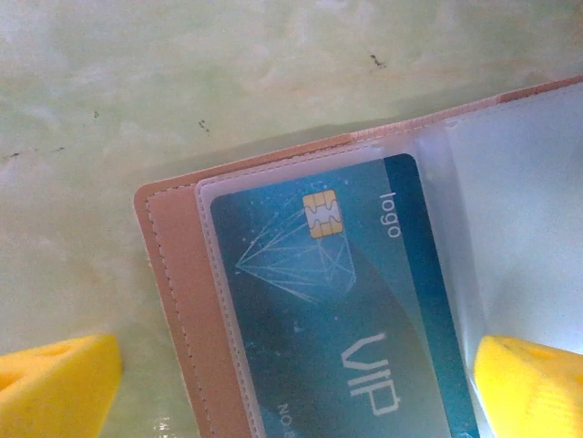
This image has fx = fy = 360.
Relative move from jaws to the blue VIP card at [336, 309] (centimeters)? A rough figure will do. Reply in plain English.
Answer: Estimate: 1 cm to the right, 0 cm up and 0 cm forward.
sideways move needed to align with the open card holder at [182, 301] (centimeters)? A rough figure will do. Tell me briefly.
Answer: Something like 3 cm to the left.
